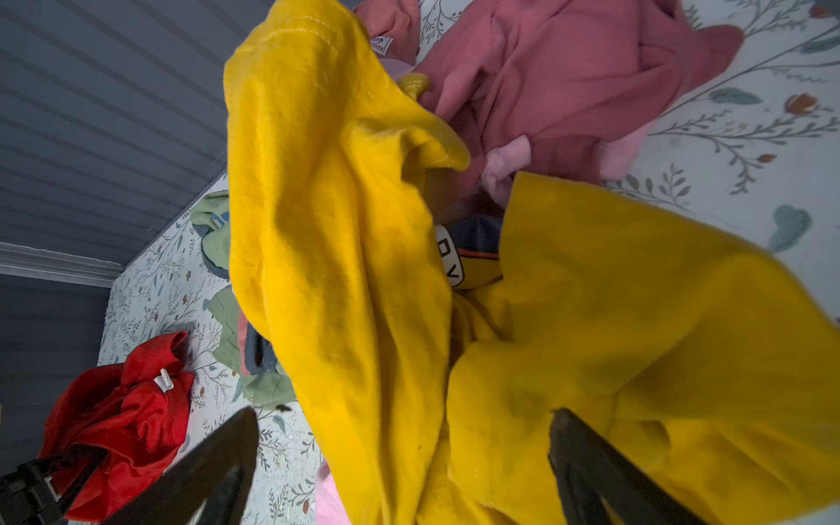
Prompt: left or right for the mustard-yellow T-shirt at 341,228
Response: I'd say left.

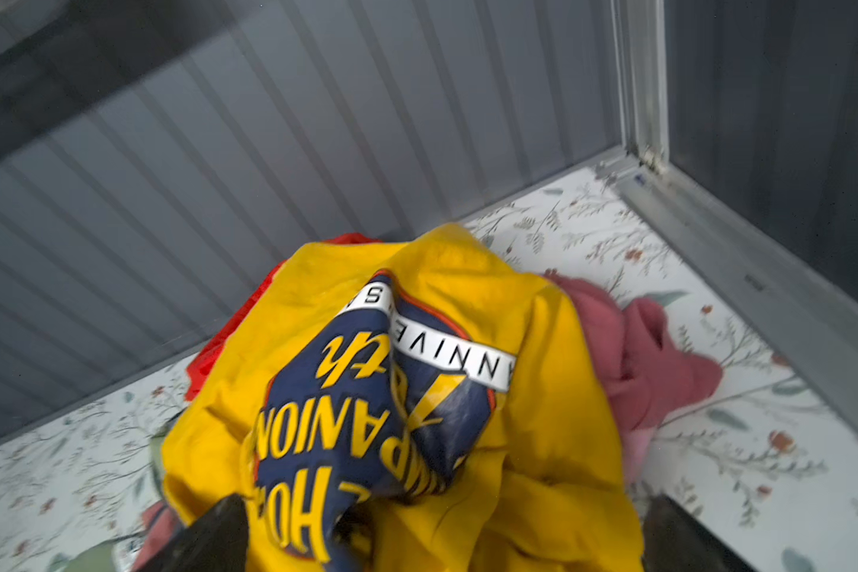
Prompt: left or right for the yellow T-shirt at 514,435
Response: I'd say right.

